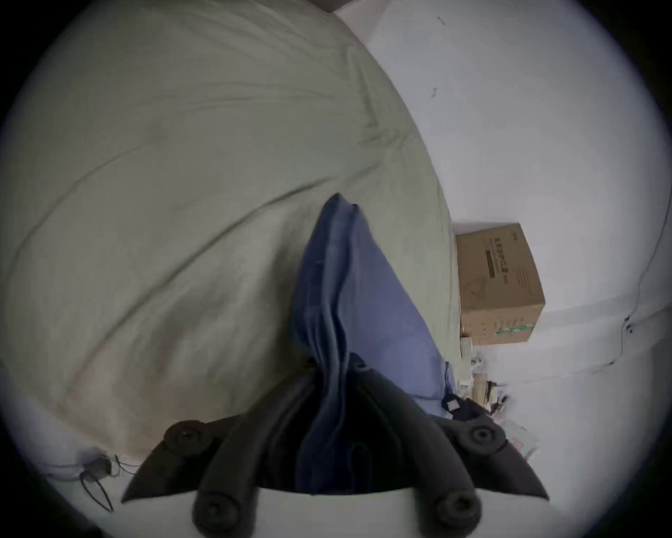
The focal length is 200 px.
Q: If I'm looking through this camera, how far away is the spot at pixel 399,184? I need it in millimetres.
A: 297
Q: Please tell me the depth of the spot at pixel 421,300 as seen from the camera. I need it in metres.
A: 0.307
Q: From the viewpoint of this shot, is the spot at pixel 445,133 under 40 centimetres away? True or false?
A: false
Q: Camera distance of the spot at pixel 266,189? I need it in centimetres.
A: 10.1
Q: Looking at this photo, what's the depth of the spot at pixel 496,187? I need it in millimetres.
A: 878
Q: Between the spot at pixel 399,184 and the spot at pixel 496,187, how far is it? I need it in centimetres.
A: 106.9
